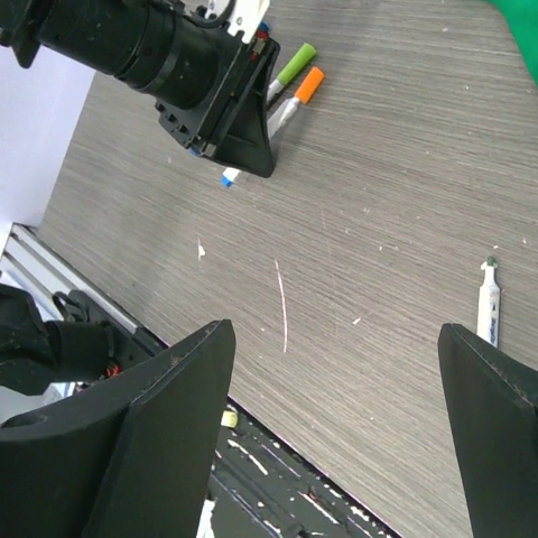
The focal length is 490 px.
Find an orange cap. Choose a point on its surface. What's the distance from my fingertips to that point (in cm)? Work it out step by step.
Where the fingertips would meet: pixel (333, 333), depth ~ 14.9 cm
Orange cap: pixel (314, 79), depth ~ 40.9 cm
Ahead = object depth - fingertip depth = 40.9 - 14.9 = 26.0 cm
Right of the fingertips ~ -2.1 cm
Down from the fingertips ~ -18.4 cm
Distance = sqrt(ahead**2 + right**2 + down**2) = sqrt(26.0**2 + (-2.1)**2 + (-18.4)**2) = 31.9 cm
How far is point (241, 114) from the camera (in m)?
0.374
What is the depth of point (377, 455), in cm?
34.3
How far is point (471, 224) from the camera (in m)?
0.330
